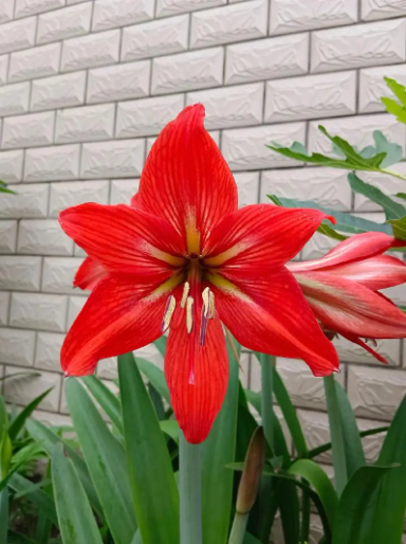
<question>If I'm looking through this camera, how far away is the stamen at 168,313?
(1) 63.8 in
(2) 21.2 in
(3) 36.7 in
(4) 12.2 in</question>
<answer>4</answer>
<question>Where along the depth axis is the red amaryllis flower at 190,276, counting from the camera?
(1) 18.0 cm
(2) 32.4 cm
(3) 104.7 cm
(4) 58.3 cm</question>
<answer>2</answer>
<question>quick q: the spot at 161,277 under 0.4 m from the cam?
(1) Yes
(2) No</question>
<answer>1</answer>
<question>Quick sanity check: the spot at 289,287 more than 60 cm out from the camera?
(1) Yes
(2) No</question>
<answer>2</answer>
